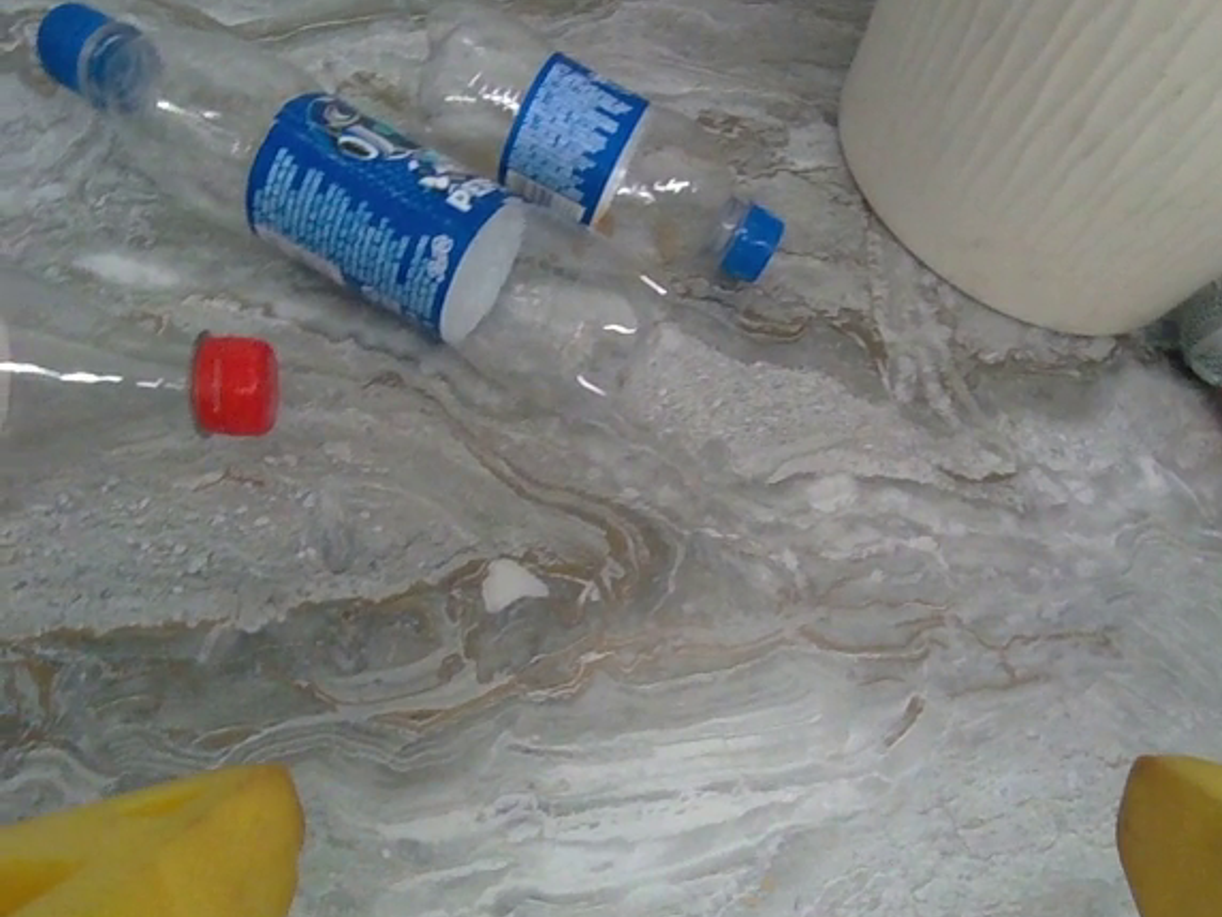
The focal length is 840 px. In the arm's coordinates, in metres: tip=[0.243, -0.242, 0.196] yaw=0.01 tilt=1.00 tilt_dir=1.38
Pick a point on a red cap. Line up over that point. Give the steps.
Red cap: at (231, 383)
Going straight down, the gripper lands at: (524, 908)
Offset right in the image ≈ -0.105 m
Offset up in the image ≈ 0.132 m
Image right, in the arm's axes = (cos(yaw), sin(yaw)) = (cos(0.01), sin(0.01)) = (1.000, 0.010)
Image up, in the arm's axes = (-sin(yaw), cos(yaw)) = (-0.010, 1.000)
Move = offset right × image right + offset up × image up = -0.105 × (1.000, 0.010) + 0.132 × (-0.010, 1.000) = (-0.106, 0.131) m
Target = tip + move = (0.243, -0.242) + (-0.106, 0.131) = (0.137, -0.111) m
Distance to move = √((-0.106)² + 0.131²) = 0.169 m
Lined up before moving (within 0.02 m)? 0.169 ≥ 0.02, so no
